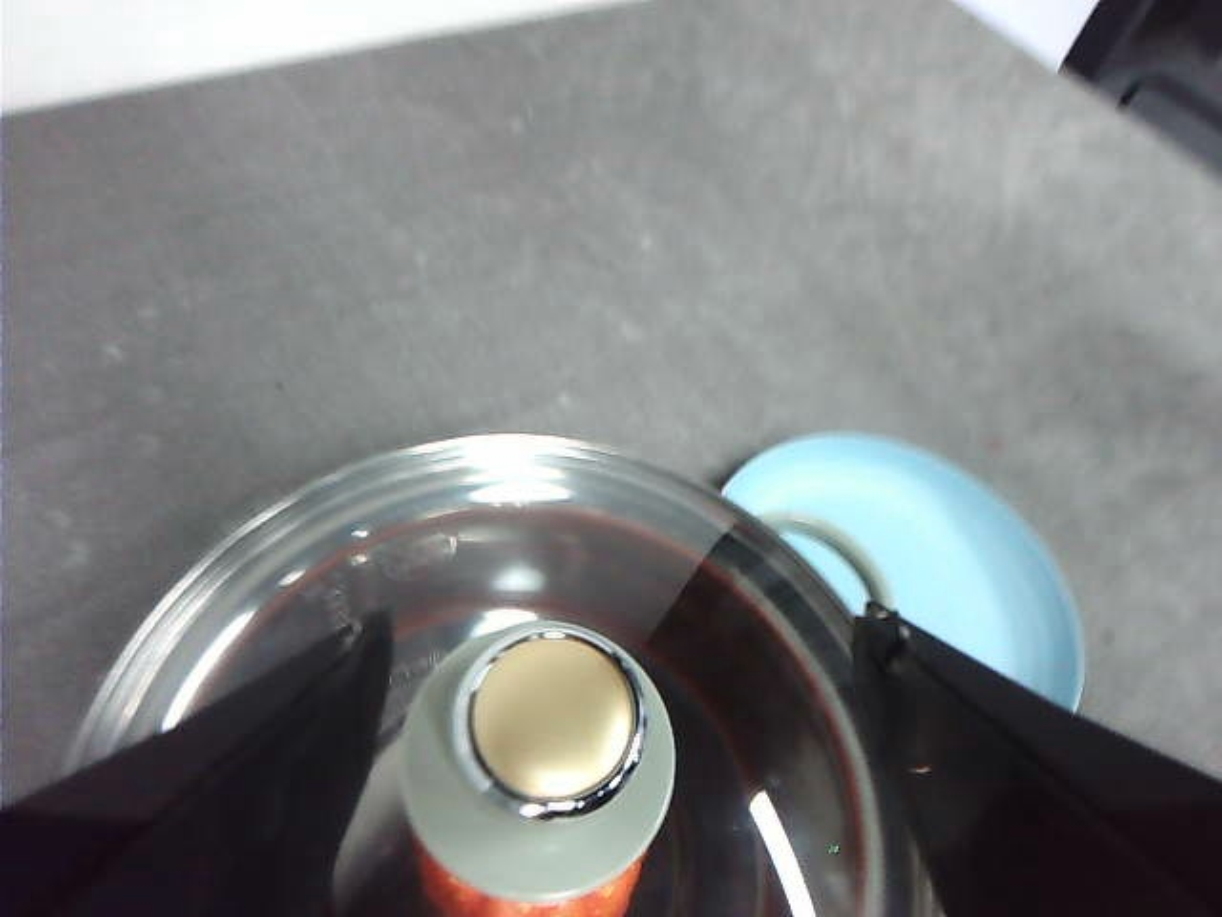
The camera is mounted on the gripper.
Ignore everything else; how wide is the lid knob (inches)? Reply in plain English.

I'd put it at 1.6 inches.

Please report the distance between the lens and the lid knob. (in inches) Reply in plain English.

7.9 inches or so.

